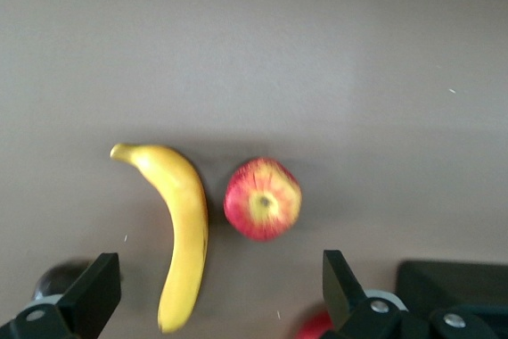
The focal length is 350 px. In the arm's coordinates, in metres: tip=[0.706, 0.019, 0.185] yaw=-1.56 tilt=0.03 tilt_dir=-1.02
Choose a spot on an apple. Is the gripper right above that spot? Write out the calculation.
Apple: pixel (263, 198)
Going straight down, the gripper lands at: (229, 186)
Gap right in the image ~ 0.030 m
Gap up in the image ~ -0.009 m
Image right, in the arm's axes = (cos(yaw), sin(yaw)) = (cos(-1.56), sin(-1.56)) = (0.011, -1.000)
Image up, in the arm's axes = (-sin(yaw), cos(yaw)) = (1.000, 0.011)
Move = gap right * image right + gap up * image up = 0.030 * (0.011, -1.000) + (-0.009) * (1.000, 0.011) = (-0.009, -0.030) m
New position = tip + move = (0.706, 0.019) + (-0.009, -0.030) = (0.697, -0.011) m
Distance to move = sqrt((-0.009)**2 + (-0.030)**2) = 0.031 m
Lined up (within 0.02 m)? 0.031 >= 0.02, so no
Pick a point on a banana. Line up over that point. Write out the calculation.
Banana: pixel (159, 164)
Going straight down, the gripper lands at: (229, 186)
Gap right in the image ~ -0.065 m
Gap up in the image ~ 0.019 m
Image right, in the arm's axes = (cos(yaw), sin(yaw)) = (cos(-1.56), sin(-1.56)) = (0.011, -1.000)
Image up, in the arm's axes = (-sin(yaw), cos(yaw)) = (1.000, 0.011)
Move = gap right * image right + gap up * image up = -0.065 * (0.011, -1.000) + 0.019 * (1.000, 0.011) = (0.018, 0.065) m
New position = tip + move = (0.706, 0.019) + (0.018, 0.065) = (0.724, 0.084) m
Distance to move = sqrt(0.018**2 + 0.065**2) = 0.067 m
Already lined up (within 0.02 m)? 0.067 >= 0.02, so no
